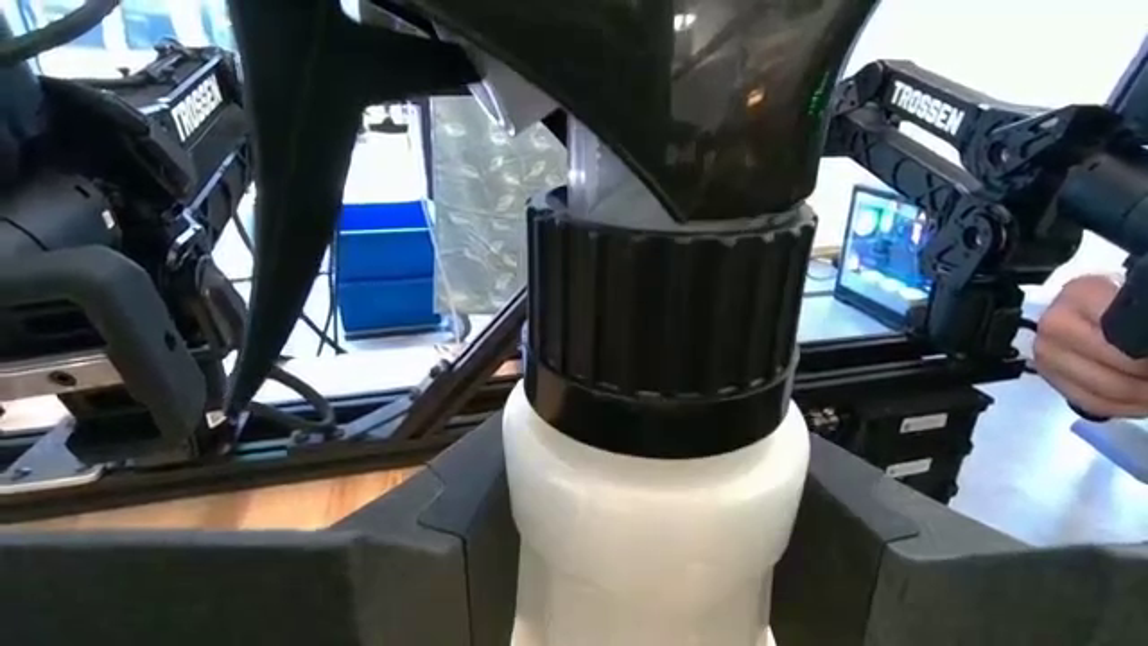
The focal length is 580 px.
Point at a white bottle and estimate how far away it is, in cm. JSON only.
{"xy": [655, 535], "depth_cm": 6.8}
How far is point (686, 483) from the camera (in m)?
0.069
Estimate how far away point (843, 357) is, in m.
0.479
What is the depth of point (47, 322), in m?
0.159
